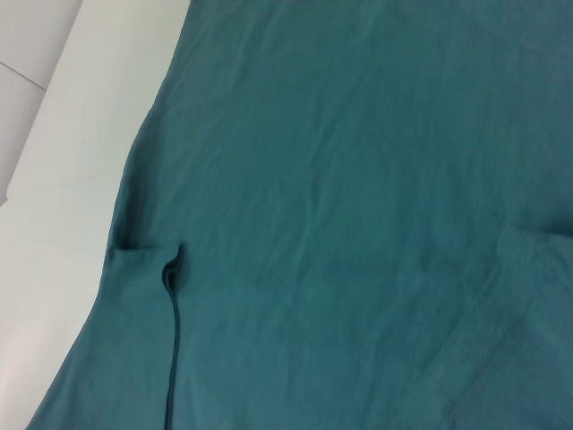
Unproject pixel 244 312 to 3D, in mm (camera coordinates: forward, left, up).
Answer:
(407, 35, -72)

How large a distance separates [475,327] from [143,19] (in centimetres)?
66.7

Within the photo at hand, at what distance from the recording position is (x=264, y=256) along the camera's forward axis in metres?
0.418

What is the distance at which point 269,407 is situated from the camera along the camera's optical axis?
1.175ft

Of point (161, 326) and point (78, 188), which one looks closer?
point (161, 326)

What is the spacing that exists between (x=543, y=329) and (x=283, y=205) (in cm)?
21.6

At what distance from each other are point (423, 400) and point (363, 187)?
15.1 cm

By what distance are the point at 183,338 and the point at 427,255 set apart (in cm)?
21.3

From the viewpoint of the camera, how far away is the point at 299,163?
0.438 metres

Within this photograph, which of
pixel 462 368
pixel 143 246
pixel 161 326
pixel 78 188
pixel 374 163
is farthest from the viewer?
pixel 78 188

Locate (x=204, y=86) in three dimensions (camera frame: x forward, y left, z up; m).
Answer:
(0.587, 0.094, 0.141)

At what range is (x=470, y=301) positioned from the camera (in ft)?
0.985

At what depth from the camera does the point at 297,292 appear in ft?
1.254

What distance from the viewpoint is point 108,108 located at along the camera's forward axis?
724 millimetres

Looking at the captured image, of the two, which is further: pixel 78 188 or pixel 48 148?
pixel 48 148

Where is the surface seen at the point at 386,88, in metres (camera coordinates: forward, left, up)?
(0.412, -0.071, 0.097)

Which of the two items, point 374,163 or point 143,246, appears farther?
point 143,246

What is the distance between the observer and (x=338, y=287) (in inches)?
14.23

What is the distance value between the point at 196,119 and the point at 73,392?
28.9 cm

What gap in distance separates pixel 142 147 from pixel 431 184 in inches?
14.70

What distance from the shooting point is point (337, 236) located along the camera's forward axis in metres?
0.380

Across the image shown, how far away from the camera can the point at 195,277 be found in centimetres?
46.0

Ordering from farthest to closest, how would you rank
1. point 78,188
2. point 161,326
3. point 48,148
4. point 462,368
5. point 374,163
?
point 48,148
point 78,188
point 161,326
point 374,163
point 462,368
